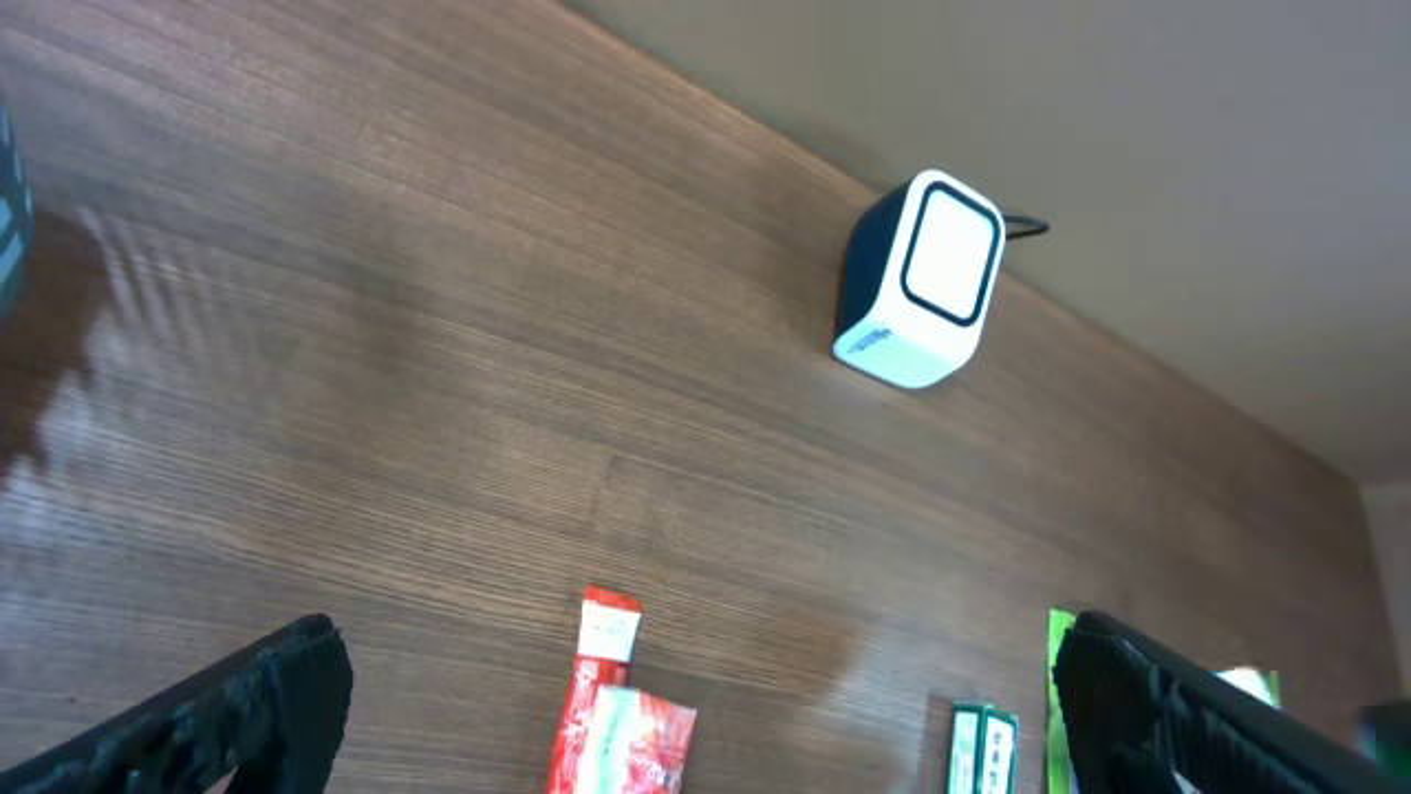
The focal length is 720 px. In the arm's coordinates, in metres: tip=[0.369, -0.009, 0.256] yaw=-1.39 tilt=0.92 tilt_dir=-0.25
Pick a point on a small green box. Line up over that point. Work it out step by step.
Small green box: pixel (982, 726)
Spot straight below the gripper: (413, 655)
Gap right in the picture ≈ 0.350 m
Gap up in the picture ≈ -0.040 m
Picture right, in the arm's axes = (cos(yaw), sin(yaw)) = (cos(-1.39), sin(-1.39)) = (0.180, -0.984)
Picture up, in the arm's axes = (-sin(yaw), cos(yaw)) = (0.984, 0.180)
Move = gap right × picture right + gap up × picture up = 0.350 × (0.180, -0.984) + (-0.040) × (0.984, 0.180) = (0.024, -0.352) m
New position = tip + move = (0.369, -0.009) + (0.024, -0.352) = (0.393, -0.361) m
Length of the move = √(0.024² + (-0.352)²) = 0.353 m
Lined up to begin with (within 0.02 m)? 0.353 ≥ 0.02, so no
